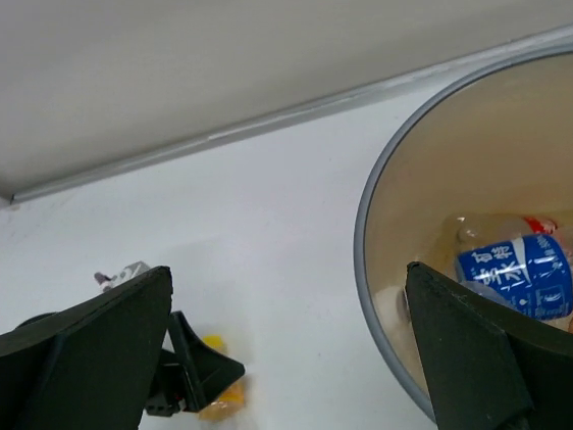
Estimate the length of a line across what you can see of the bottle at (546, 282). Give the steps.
Actual size ≈ 6.0 cm
Edges: (538, 234), (553, 318)
Size in the image = √((553 − 538)² + (318 − 234)²) = 85 px
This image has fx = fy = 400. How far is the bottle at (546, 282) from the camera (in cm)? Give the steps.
Depth = focal length × actual size / size in the image = 400 × 6.0 / 85 = 28.2 cm
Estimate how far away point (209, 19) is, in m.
0.526
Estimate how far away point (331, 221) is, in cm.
53.5
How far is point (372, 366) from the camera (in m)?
0.441
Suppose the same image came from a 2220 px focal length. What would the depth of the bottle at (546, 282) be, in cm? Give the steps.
Depth = focal length × actual size / size in the image = 2220 × 6.0 / 85 = 156.7 cm
